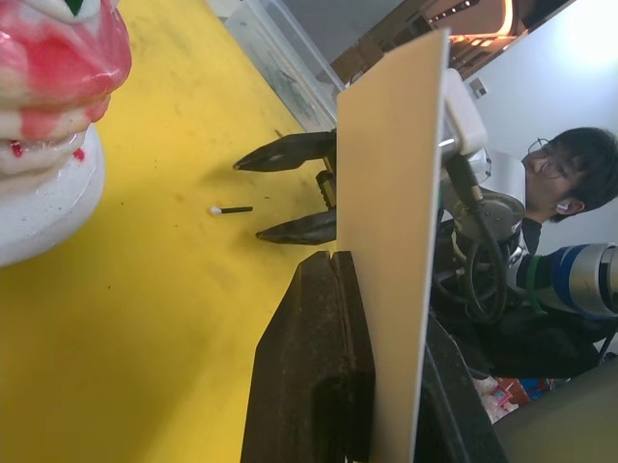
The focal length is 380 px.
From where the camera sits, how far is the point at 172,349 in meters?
0.157

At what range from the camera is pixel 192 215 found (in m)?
0.214

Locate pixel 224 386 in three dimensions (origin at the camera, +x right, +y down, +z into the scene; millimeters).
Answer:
(-39, 68, 167)

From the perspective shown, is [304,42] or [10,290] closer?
[10,290]

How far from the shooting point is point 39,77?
0.299ft

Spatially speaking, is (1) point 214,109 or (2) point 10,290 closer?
(2) point 10,290

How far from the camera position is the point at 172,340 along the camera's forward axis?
15.9cm

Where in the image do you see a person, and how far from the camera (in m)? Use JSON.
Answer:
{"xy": [569, 173], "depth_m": 0.926}

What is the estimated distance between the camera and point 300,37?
473 millimetres

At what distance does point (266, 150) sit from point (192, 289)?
10.8 centimetres

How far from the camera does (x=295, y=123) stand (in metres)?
0.479

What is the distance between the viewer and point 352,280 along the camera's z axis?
0.072m

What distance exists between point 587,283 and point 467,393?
33.2 cm

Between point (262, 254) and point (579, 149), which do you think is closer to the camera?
point (262, 254)

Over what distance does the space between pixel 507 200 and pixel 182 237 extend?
248mm

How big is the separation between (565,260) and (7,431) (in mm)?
394

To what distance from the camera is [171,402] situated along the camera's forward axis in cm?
14.2

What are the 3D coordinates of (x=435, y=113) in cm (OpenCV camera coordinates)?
(1.7, -1.6, 5.1)
